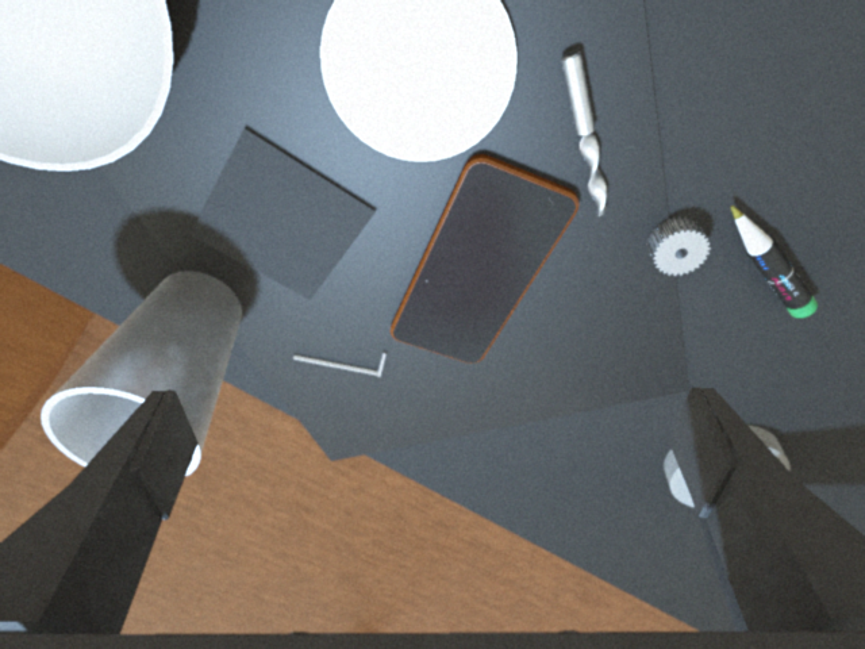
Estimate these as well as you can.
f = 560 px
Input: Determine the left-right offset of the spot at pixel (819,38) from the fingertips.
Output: Around 18.0 centimeters right.
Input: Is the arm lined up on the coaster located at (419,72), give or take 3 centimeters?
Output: Yes.
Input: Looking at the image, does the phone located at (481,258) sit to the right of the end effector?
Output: Yes.
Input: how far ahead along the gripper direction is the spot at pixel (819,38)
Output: 20.3 centimeters or so.
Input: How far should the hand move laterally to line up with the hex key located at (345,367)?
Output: Probably 6.3 centimeters left.
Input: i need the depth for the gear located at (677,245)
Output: The depth is 31.5 centimeters.
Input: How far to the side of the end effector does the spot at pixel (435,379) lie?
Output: 0.3 centimeters right, approximately.
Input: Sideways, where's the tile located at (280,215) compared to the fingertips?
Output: That's 8.9 centimeters left.
